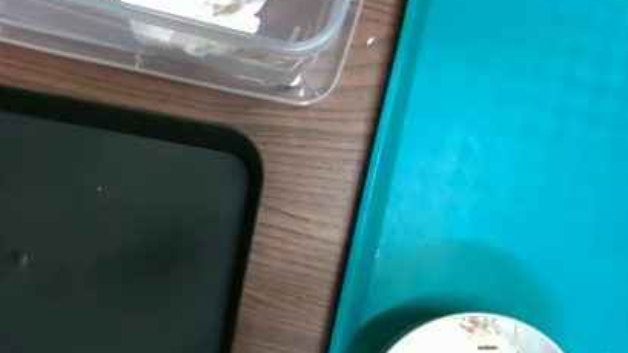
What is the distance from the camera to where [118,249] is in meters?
0.29

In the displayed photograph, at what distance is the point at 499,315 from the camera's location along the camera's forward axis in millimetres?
298

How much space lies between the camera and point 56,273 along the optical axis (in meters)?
0.29

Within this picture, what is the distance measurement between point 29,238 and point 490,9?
0.31 meters

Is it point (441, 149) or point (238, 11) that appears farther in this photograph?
point (441, 149)

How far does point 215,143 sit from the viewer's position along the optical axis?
0.30 metres

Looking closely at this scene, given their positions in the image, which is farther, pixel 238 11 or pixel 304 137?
pixel 304 137

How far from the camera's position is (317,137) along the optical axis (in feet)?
0.99

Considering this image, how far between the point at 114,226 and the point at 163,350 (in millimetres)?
80

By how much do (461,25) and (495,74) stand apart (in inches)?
1.41

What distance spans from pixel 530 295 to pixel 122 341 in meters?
0.25

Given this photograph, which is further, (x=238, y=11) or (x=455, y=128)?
(x=455, y=128)

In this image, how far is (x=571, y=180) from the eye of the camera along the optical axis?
307mm

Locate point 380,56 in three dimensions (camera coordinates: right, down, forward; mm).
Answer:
(39, -72, 307)

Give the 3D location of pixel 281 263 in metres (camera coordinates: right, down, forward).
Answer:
(-0.019, 0.052, 0.295)

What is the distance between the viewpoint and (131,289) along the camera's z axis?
288 millimetres

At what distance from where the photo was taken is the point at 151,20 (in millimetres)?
203

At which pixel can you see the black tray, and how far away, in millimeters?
(17, 247), 286 millimeters
